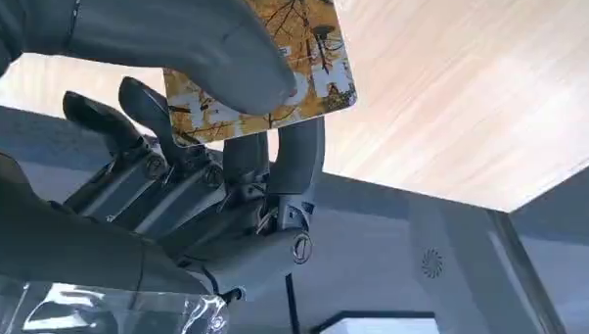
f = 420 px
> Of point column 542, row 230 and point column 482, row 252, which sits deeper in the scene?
point column 542, row 230
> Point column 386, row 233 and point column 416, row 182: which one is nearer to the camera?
point column 416, row 182
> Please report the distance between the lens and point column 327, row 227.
2.2m
